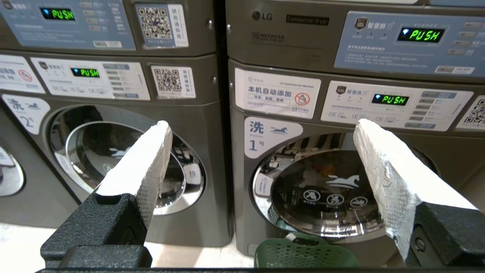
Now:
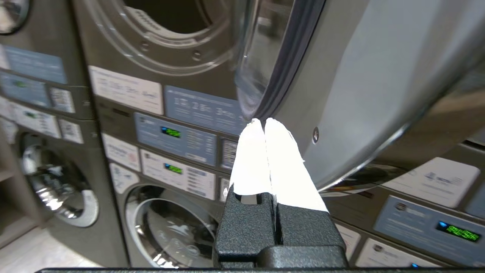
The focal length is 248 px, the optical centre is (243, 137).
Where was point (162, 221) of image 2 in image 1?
[103, 151]
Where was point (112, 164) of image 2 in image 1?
[4, 97]
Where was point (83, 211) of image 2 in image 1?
[3, 176]
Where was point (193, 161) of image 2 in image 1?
[107, 51]
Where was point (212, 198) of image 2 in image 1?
[147, 97]
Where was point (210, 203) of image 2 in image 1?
[148, 105]
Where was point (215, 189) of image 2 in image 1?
[147, 83]
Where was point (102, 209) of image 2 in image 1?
[26, 163]
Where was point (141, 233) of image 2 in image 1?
[85, 174]
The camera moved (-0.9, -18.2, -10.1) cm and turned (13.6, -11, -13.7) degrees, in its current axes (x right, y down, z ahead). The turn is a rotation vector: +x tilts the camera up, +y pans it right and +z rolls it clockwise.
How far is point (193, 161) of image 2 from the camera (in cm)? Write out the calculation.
In image 1: (107, 51)
Lens distortion: small
Corrected for the turn = (107, 51) rotated by (-13.6, 11, 13.7) degrees = (183, 96)
Shift in y = 96 − 161 = -65 px
Pixels from centre = 96 − 137 = -41 px
Depth = (focal length × move down − pixels from centre × move ahead) / shift = (248 × (-18.2) − (-41) × (-10.1)) / (-65) = (-4513.6 − 414.1) / (-65) = -4927.7 / (-65) = 75.8 cm
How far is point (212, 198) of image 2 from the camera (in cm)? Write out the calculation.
In image 1: (147, 97)
Lens distortion: small
Corrected for the turn = (147, 97) rotated by (-13.6, 11, 13.7) degrees = (204, 142)
Shift in y = 142 − 198 = -56 px
Pixels from centre = 142 − 137 = 5 px
Depth = (focal length × move down − pixels from centre × move ahead) / shift = (248 × (-18.2) − 5 × (-10.1)) / (-56) = (-4513.6 − (-50.5)) / (-56) = -4463.1 / (-56) = 79.7 cm
